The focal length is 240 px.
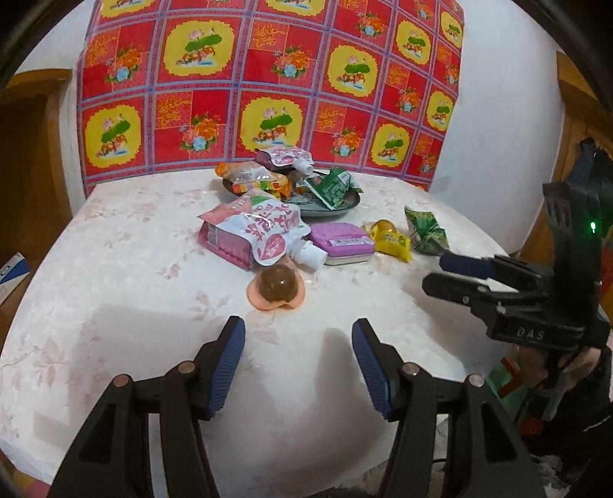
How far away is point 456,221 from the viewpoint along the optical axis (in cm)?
33.2

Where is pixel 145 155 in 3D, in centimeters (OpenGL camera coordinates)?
(-26.3, 18.5, -31.7)

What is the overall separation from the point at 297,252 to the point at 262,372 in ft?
0.304

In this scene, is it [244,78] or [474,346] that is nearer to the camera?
[474,346]

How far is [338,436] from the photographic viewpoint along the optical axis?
85 millimetres

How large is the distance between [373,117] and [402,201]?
22.3 cm

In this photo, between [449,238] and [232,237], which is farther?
[449,238]

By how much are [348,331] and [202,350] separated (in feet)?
0.289

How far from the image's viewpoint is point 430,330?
0.478ft

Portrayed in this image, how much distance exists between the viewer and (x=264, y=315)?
0.140 meters

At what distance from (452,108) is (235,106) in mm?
591

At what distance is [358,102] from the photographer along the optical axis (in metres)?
0.392

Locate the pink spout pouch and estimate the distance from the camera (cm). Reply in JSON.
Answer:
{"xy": [256, 229], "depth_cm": 16.4}

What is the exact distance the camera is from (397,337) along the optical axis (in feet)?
0.456

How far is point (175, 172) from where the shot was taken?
0.339 m

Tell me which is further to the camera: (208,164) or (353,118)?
(353,118)

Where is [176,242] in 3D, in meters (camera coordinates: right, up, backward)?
(-0.104, 0.016, -0.184)

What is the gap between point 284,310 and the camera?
0.476 ft
